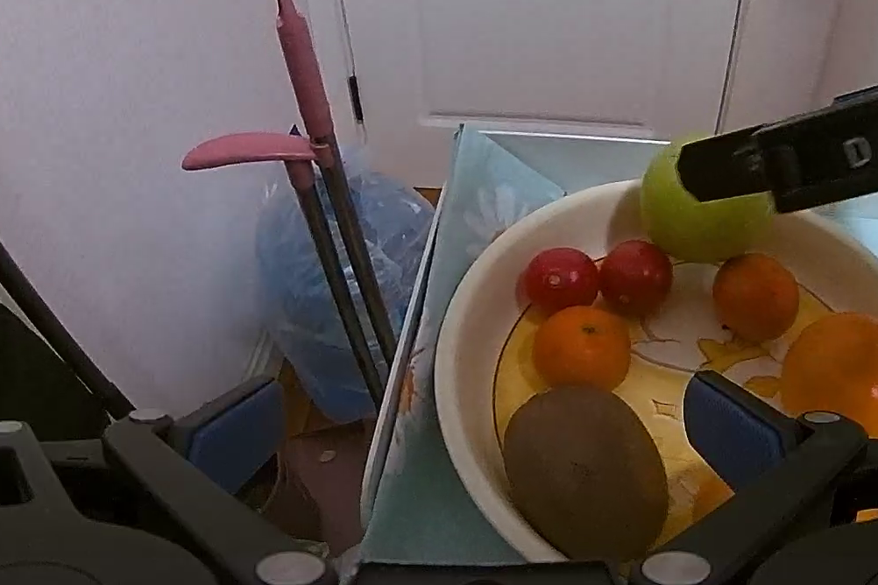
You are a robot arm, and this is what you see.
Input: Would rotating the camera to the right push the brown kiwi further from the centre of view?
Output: no
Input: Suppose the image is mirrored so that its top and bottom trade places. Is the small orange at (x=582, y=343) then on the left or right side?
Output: right
